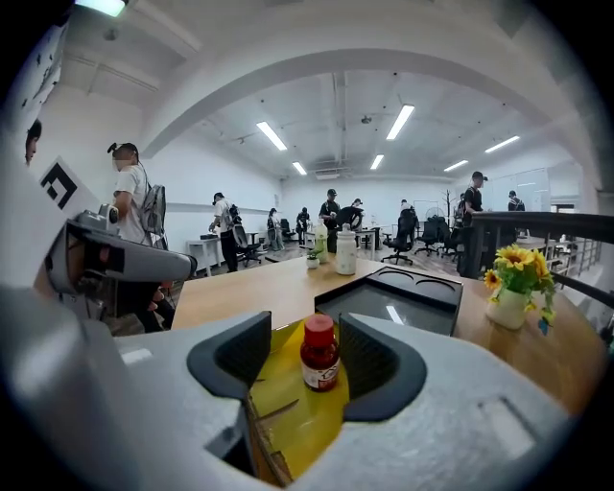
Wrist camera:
**Question:** Is the point at (191, 191) located more distant from the camera compared to the point at (305, 133)?
**Answer:** no

**Question:** Judging from the image, how far is the point at (416, 187) from the point at (357, 310), in m? Roughly is fine.
**Answer:** 6.7 m

**Question:** Distance from camera to the bottle at (320, 353): does it exceed 0.2 m?
**Answer:** no

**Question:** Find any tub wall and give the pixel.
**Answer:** I can't tell, because I don't see any tub wall.

